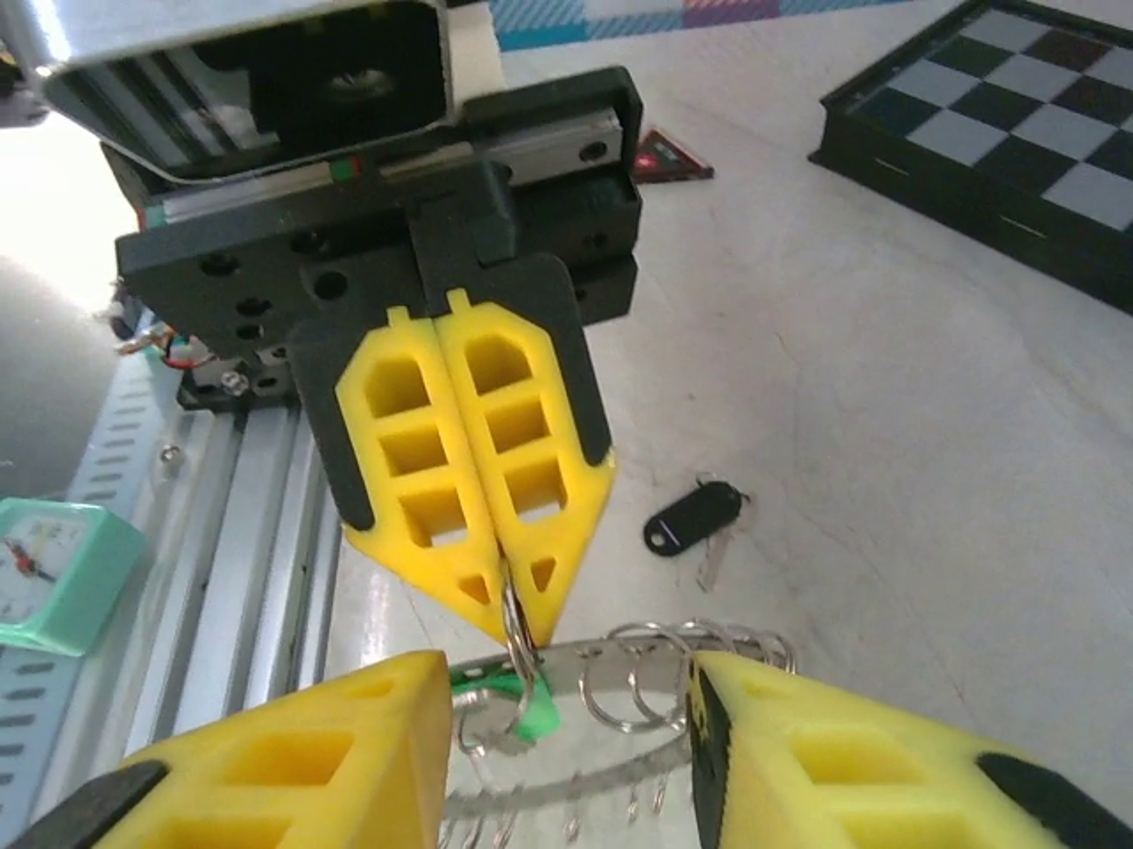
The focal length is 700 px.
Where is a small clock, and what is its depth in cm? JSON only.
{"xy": [62, 566], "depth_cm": 30.0}
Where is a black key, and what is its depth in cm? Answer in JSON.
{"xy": [694, 519], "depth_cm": 31.3}
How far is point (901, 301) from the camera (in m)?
0.38
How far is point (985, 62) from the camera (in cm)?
43.2
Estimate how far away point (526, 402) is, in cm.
12.4
